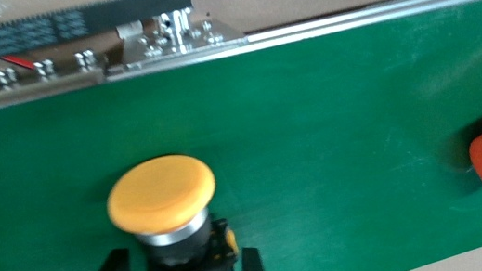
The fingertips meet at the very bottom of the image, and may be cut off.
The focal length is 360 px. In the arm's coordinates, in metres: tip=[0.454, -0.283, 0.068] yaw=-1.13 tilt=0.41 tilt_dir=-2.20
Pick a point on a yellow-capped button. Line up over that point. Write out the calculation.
Yellow-capped button: pixel (163, 200)
Going straight down, the gripper lands at: (185, 267)
Gap right in the picture ~ -0.008 m
Gap up in the picture ~ 0.047 m
Picture right, in the arm's axes = (cos(yaw), sin(yaw)) = (cos(-1.13), sin(-1.13)) = (0.427, -0.904)
Picture up, in the arm's axes = (-sin(yaw), cos(yaw)) = (0.904, 0.427)
Move = gap right * picture right + gap up * picture up = -0.008 * (0.427, -0.904) + 0.047 * (0.904, 0.427) = (0.039, 0.027) m
Target = tip + move = (0.454, -0.283) + (0.039, 0.027) = (0.493, -0.256) m
Distance to move = sqrt(0.039**2 + 0.027**2) = 0.047 m
Lined up already (within 0.02 m)? 0.047 >= 0.02, so no
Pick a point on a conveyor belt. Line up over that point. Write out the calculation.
Conveyor belt: pixel (326, 127)
Going straight down, the gripper lands at: (185, 267)
Gap right in the picture ~ 0.067 m
Gap up in the picture ~ 0.059 m
Picture right, in the arm's axes = (cos(yaw), sin(yaw)) = (cos(-1.13), sin(-1.13)) = (0.427, -0.904)
Picture up, in the arm's axes = (-sin(yaw), cos(yaw)) = (0.904, 0.427)
Move = gap right * picture right + gap up * picture up = 0.067 * (0.427, -0.904) + 0.059 * (0.904, 0.427) = (0.082, -0.035) m
Target = tip + move = (0.454, -0.283) + (0.082, -0.035) = (0.536, -0.318) m
Distance to move = sqrt(0.082**2 + (-0.035)**2) = 0.089 m
Lined up already (within 0.02 m)? 0.089 >= 0.02, so no
